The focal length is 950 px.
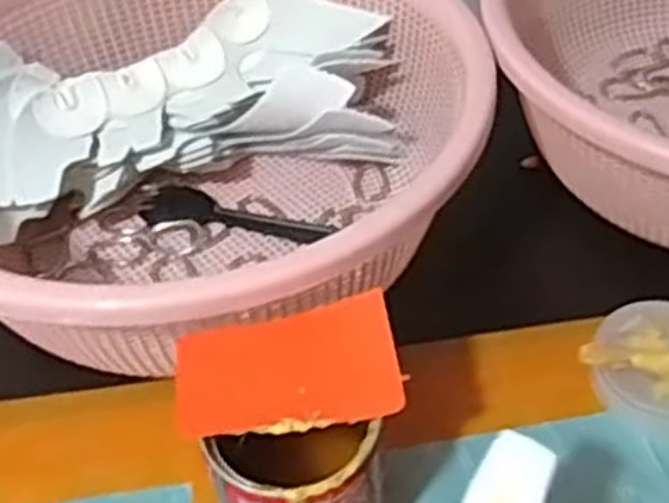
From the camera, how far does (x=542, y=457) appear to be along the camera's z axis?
315mm

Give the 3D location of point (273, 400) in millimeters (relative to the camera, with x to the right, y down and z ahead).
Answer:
(-21, 52, 348)

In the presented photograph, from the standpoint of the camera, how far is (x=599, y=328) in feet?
1.44

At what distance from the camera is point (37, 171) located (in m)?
0.49

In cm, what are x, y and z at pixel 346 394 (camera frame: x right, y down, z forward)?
(0.5, 5.1, 34.9)

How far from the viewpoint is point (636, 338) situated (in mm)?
427

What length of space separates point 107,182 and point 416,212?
0.19 metres

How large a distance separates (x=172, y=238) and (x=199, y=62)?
104mm

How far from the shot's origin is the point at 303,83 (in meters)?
0.49

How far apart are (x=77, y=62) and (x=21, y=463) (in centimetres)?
25.2

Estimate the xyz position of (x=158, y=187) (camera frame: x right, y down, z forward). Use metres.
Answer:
(-0.096, -0.037, 0.545)

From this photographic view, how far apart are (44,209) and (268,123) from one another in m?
0.12

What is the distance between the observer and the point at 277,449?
338 mm

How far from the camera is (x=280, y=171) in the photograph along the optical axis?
536mm

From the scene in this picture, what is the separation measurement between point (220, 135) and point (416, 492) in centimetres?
22.0

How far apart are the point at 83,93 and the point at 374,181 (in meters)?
0.16

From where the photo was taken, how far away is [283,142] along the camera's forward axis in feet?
1.68

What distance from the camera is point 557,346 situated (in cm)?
44.2
